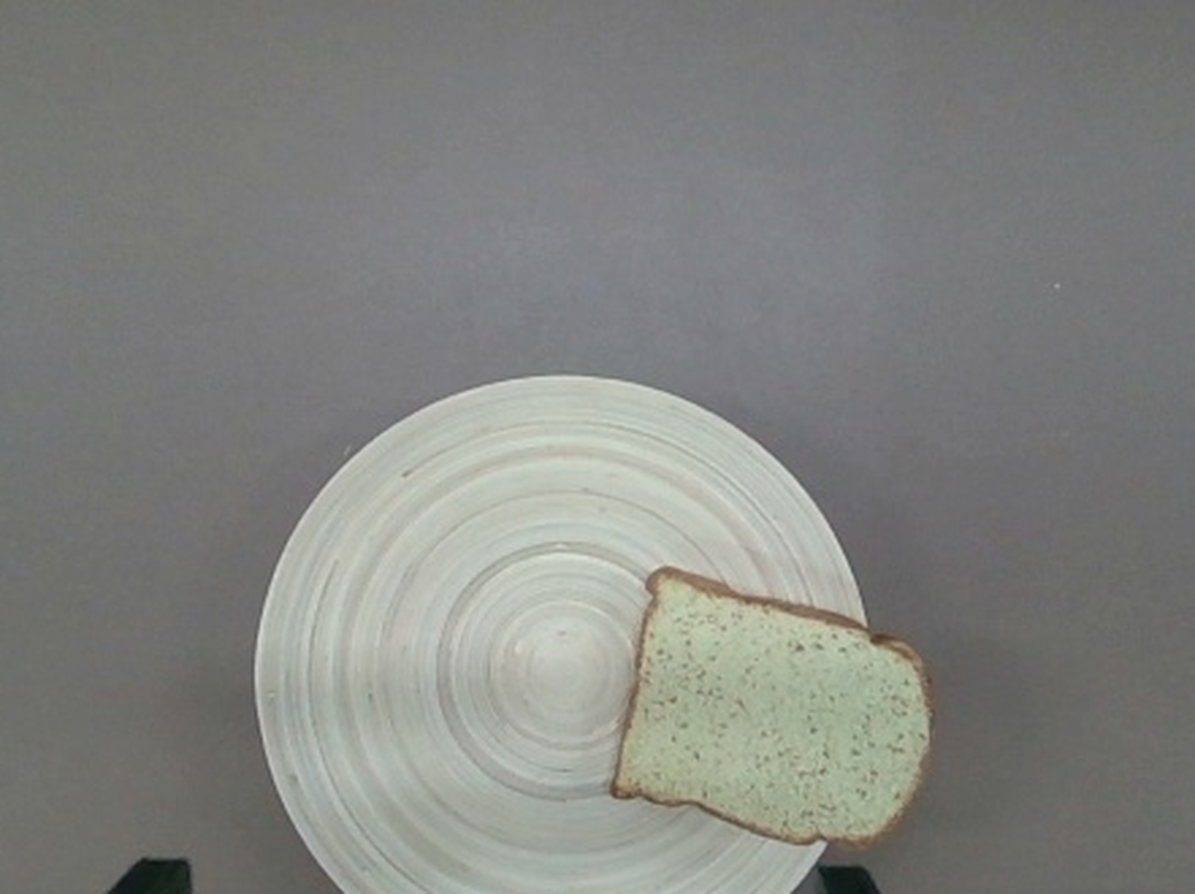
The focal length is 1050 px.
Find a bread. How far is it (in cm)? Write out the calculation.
Location: (779, 719)
Endpoints: (636, 680), (925, 756)
Size in pixels = √((925 − 636)² + (756 − 680)²) = 299 px
True size ≈ 13.8 cm
Depth = focal length × true size / size in pixels = 1050 × 13.8 / 299 = 48.5 cm
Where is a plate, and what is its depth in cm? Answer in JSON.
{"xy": [453, 605], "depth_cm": 53.4}
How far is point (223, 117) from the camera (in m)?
0.54
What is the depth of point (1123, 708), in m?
0.54
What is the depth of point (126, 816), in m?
0.55
